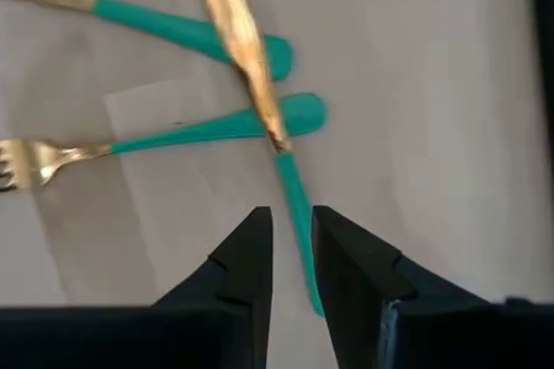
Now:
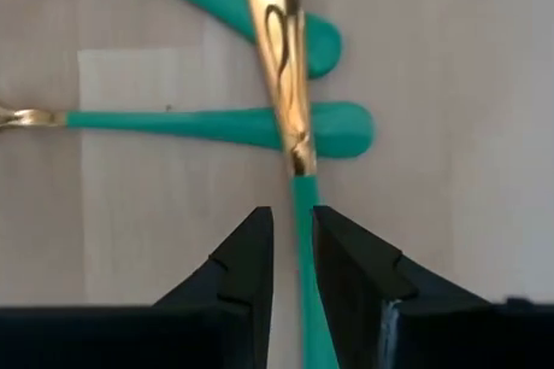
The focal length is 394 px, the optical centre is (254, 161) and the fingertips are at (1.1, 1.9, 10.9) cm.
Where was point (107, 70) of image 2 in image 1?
[128, 105]
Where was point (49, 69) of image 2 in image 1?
[86, 113]
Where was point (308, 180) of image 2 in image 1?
[286, 157]
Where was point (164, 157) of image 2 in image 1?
[182, 161]
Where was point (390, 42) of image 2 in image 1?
[329, 42]
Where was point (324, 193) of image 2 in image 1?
[300, 161]
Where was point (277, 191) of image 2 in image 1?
[266, 167]
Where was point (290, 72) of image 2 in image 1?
[260, 80]
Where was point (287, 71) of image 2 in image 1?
[257, 80]
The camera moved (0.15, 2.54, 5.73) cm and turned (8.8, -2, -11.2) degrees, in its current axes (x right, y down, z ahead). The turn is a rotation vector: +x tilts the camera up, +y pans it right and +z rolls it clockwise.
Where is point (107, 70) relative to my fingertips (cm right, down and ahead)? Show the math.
Match in image 1: (128, 105)
Lens distortion: small
With the camera's turn undone = (128, 105) rotated by (-8.8, 2, 11.2) degrees = (152, 144)
Disparity in y = 144 - 70 = 74 px
Pixels from centre = 144 - 161 = -17 px
Depth = (focal length * move down - pixels from centre * move ahead) / disparity = (394 * 2.54 - (-17) * 5.73) / 74 = (1000.76 - (-97.41)) / 74 = 1098.17 / 74 = 14.8 cm
Right of the camera = (x - centre x) * depth / focal length = (107 - 254) * 14.8 / 394 = -5.5 cm
Down from the camera = (y - centre y) * depth / focal length = (70 - 161) * 14.8 / 394 = -3.4 cm
From the fingertips = (right, down, depth) - fingertips = (-5.5, -3.4, 14.8) - (1.1, 1.9, 10.9) = (-6.6, -5.3, 3.9) cm
Would closing now pinch that exact spot? no
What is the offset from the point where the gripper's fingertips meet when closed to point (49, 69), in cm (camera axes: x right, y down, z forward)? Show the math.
Match in image 1: (86, 113)
Lens distortion: small
With the camera's turn undone = (86, 113) rotated by (-8.8, 2, 11.2) degrees = (110, 144)
Disparity in y = 144 - 69 = 75 px
Pixels from centre = 144 - 161 = -17 px
Depth = (focal length * move down - pixels from centre * move ahead) / disparity = (394 * 2.54 - (-17) * 5.73) / 75 = (1000.76 - (-97.41)) / 75 = 1098.17 / 75 = 14.6 cm
Right of the camera = (x - centre x) * depth / focal length = (49 - 254) * 14.6 / 394 = -7.6 cm
Down from the camera = (y - centre y) * depth / focal length = (69 - 161) * 14.6 / 394 = -3.4 cm
From the fingertips = (right, down, depth) - fingertips = (-7.6, -3.4, 14.6) - (1.1, 1.9, 10.9) = (-8.7, -5.3, 3.7) cm
Would closing now pinch that exact spot? no
